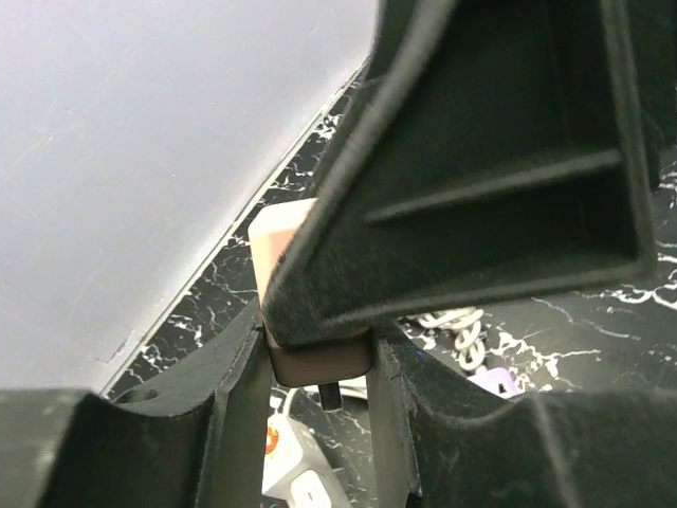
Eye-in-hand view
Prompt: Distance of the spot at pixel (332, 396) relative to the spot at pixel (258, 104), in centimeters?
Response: 70.6 centimeters

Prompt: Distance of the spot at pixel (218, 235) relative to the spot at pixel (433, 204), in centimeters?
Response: 70.5 centimeters

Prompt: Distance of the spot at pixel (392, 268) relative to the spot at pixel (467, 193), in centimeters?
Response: 2.2 centimeters

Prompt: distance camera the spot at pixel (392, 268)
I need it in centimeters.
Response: 10.1 centimeters

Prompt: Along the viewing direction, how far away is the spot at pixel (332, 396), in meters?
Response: 0.138 meters

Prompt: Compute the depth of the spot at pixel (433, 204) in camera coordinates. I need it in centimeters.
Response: 9.3 centimeters

